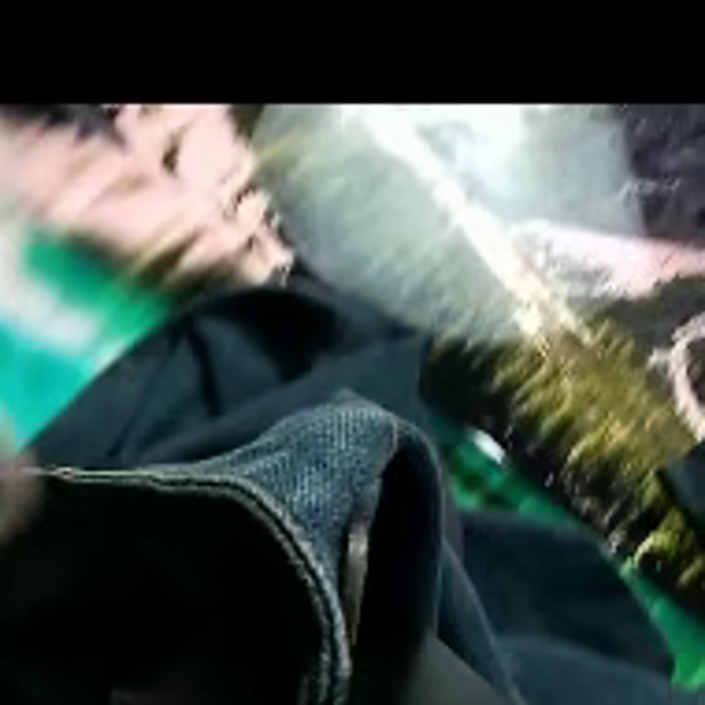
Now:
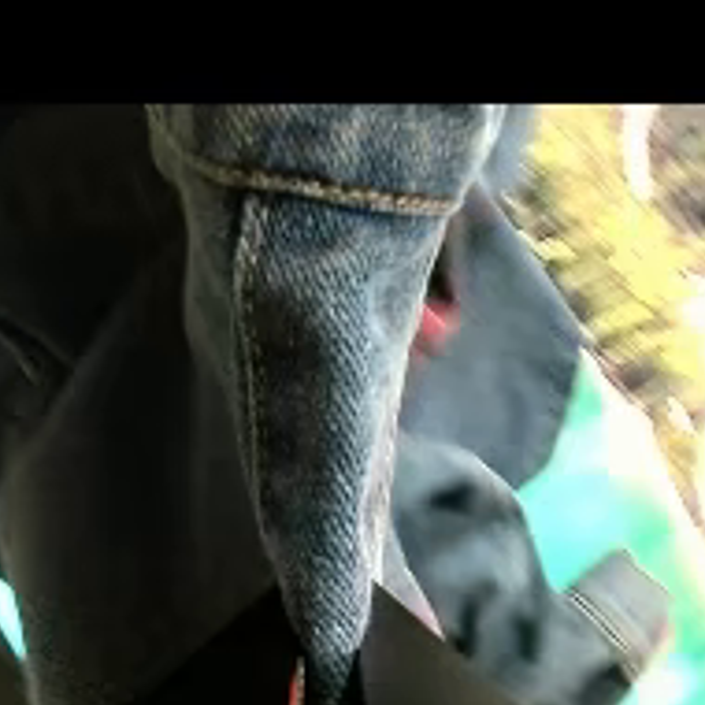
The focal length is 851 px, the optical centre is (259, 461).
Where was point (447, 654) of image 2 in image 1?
on the gripper
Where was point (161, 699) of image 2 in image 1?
on the gripper
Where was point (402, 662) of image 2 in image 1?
on the gripper
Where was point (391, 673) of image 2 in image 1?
on the gripper
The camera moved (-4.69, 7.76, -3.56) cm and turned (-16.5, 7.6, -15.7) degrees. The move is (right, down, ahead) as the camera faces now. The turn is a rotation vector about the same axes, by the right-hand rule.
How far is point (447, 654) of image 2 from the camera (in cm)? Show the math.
In image 1: it moves with the camera, so can't triangulate
Estimated depth ≈ 12.3 cm
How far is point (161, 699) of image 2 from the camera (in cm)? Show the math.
In image 1: it moves with the camera, so can't triangulate
Estimated depth ≈ 10.9 cm
